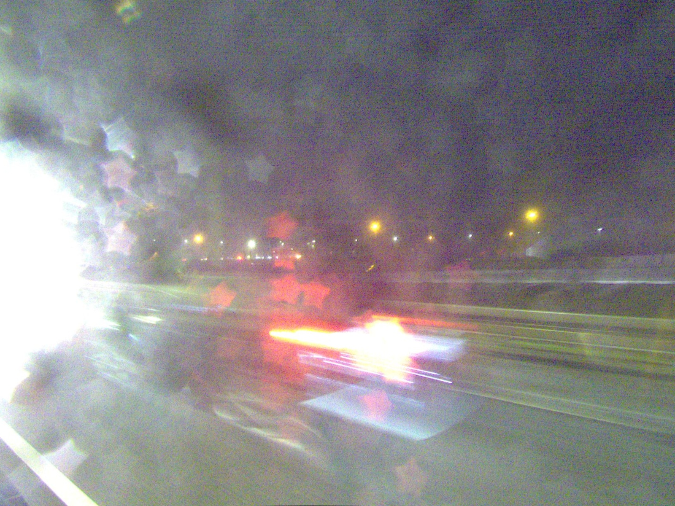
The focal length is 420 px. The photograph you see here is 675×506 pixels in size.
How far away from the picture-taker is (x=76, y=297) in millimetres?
14784

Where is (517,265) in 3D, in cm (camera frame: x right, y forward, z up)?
(456, 1103, -31)

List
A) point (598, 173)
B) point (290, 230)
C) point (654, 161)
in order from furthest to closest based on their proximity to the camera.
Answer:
1. point (290, 230)
2. point (598, 173)
3. point (654, 161)

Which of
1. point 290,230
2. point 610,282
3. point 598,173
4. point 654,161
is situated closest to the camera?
point 610,282

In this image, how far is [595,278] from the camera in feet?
33.5

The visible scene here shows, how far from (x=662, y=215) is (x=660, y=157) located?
134cm

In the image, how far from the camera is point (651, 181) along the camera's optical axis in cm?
1054

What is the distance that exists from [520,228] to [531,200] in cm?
95

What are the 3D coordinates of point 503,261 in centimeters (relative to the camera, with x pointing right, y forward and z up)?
(396, 1040, -21)

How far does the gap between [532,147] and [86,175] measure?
57.0ft

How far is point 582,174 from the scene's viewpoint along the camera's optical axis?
11369 millimetres

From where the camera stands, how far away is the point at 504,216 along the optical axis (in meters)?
13.6

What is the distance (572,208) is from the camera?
1098 centimetres

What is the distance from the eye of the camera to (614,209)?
11.2m

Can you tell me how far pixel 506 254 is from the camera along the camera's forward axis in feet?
35.6

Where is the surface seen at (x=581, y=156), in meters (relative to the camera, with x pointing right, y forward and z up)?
(5.66, 10.17, 2.19)

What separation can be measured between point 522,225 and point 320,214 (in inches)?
406

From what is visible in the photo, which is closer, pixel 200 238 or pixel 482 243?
pixel 482 243

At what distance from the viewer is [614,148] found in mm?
9702

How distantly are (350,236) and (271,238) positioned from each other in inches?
169

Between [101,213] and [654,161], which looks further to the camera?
[101,213]

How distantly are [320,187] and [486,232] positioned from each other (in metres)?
12.6

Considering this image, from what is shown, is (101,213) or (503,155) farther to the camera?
(101,213)
